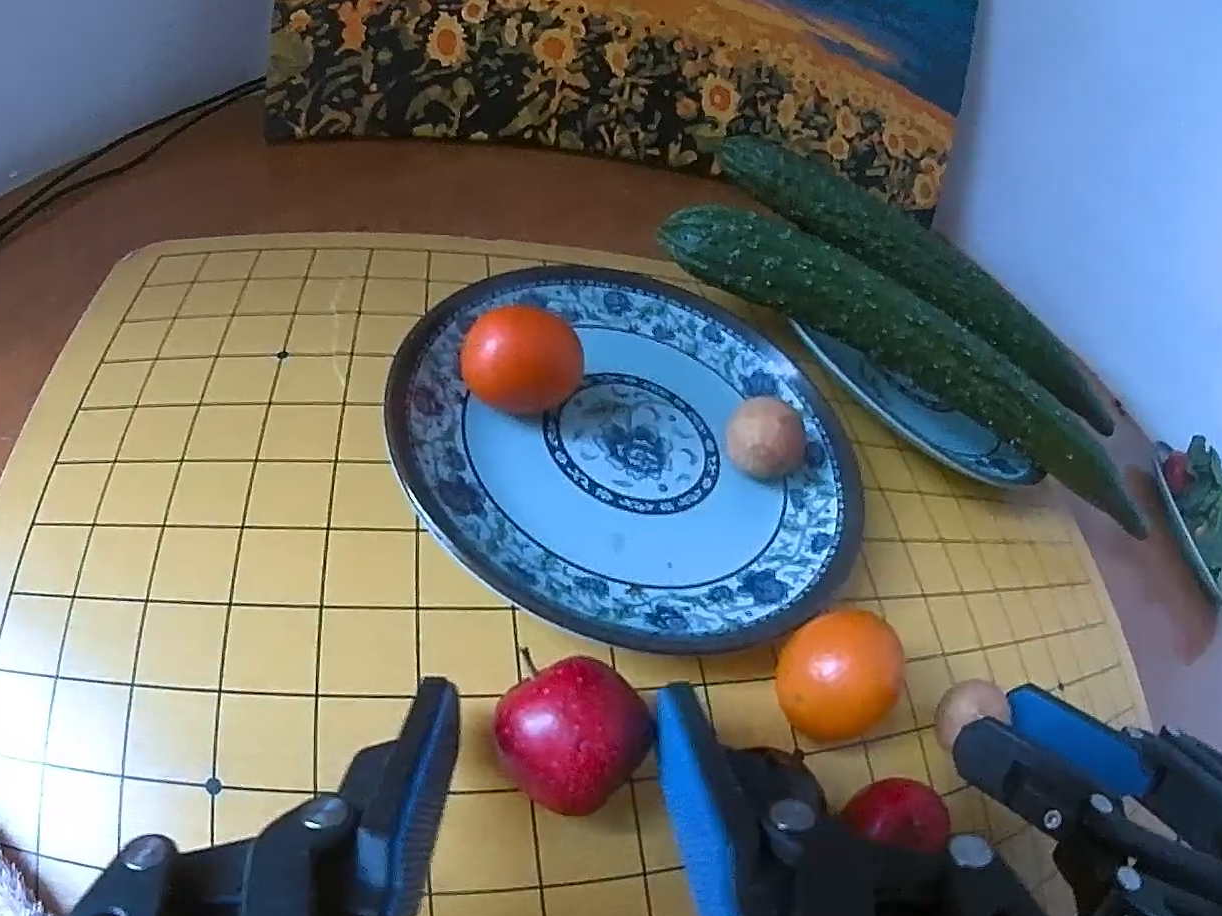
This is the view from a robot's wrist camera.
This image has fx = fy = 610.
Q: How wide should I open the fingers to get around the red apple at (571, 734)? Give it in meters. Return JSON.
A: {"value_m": 0.030}
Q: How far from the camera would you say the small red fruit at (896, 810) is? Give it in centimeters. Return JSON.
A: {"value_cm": 11.4}
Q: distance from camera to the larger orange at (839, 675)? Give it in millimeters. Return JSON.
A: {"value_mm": 128}
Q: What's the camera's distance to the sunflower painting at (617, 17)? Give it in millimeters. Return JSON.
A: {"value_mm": 266}
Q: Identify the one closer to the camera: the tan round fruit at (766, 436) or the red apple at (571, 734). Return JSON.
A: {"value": "red apple"}
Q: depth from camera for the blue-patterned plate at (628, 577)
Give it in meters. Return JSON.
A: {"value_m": 0.158}
